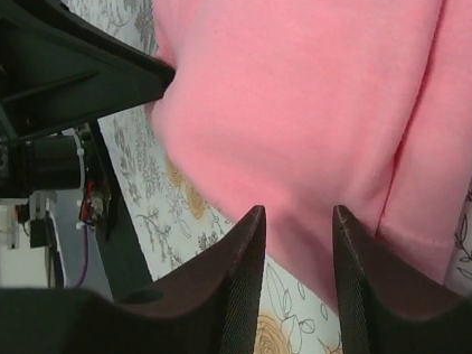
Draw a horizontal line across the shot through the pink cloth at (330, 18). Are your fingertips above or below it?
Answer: Below.
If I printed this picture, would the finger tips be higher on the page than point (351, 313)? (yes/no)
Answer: Yes.
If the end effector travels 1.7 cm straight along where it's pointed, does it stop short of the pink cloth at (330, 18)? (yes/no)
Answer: Yes.
